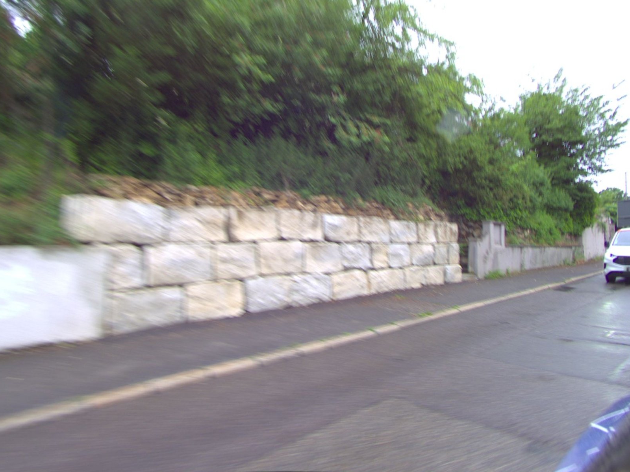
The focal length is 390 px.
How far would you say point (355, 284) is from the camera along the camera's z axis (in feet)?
32.2

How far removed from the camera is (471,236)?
14.8 metres

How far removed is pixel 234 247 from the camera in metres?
7.49

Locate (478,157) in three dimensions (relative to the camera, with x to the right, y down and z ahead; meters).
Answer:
(6.95, -3.23, 17.14)

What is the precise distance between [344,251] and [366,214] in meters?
1.95

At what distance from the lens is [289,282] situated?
8.30 metres

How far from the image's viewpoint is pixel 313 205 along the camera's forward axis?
388 inches

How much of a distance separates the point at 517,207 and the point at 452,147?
397cm

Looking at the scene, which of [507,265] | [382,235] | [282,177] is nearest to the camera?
[282,177]

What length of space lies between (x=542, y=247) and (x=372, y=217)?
12.5 m

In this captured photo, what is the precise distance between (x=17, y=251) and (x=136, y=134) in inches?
134

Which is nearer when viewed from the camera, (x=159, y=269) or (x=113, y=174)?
(x=159, y=269)

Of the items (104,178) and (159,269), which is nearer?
(159,269)

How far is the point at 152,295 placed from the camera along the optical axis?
6.18 meters

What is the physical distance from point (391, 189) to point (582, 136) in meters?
15.4

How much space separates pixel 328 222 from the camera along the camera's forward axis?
945 centimetres

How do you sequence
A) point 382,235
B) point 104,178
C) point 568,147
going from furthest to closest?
point 568,147 → point 382,235 → point 104,178

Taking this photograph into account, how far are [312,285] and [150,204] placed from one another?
3816 mm

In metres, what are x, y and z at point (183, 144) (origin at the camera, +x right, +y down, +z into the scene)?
(-2.69, -1.81, 7.83)

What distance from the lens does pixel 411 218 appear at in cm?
1237

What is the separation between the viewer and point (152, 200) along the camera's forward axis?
6.95 meters

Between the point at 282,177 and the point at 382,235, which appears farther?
the point at 382,235

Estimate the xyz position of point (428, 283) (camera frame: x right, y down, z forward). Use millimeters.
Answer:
(3451, 1403, 12242)
